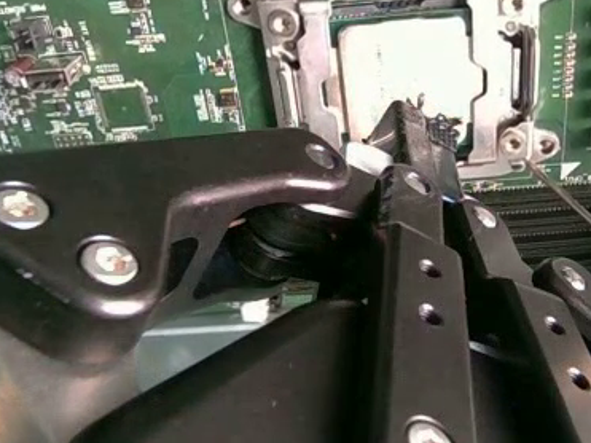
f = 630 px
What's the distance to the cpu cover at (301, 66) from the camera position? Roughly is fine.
0.19 meters
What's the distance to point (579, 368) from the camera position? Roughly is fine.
0.08 meters
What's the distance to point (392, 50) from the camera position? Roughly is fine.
0.19 meters
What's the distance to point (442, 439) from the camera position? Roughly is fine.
0.07 meters
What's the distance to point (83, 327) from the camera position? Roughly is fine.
0.07 meters
